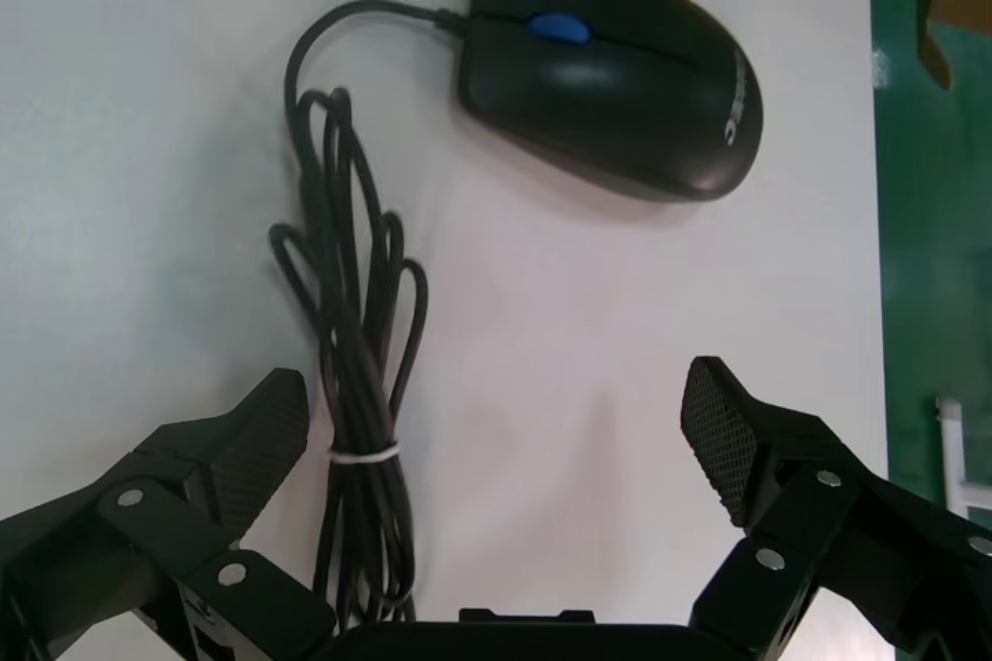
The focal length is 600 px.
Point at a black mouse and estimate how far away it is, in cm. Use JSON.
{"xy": [615, 79], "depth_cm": 18.5}
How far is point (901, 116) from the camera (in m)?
1.43
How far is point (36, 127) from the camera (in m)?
0.15
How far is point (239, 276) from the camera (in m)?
0.17
